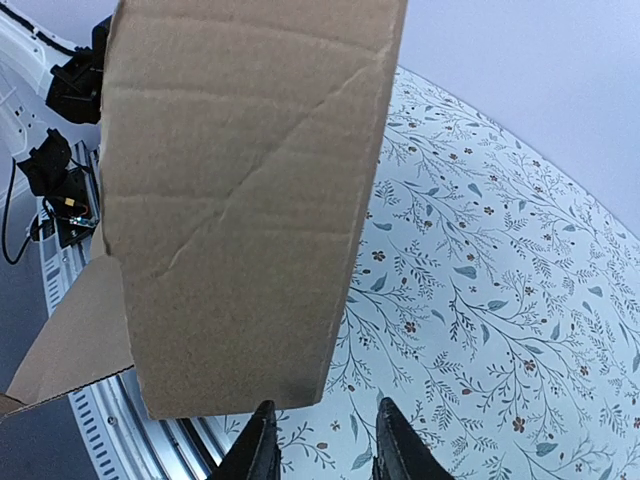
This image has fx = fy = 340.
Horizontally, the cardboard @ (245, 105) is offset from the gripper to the left.
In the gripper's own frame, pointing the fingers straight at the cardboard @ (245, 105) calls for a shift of 0.017 metres to the left and 0.084 metres up.
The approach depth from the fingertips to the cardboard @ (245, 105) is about 0.009 metres.
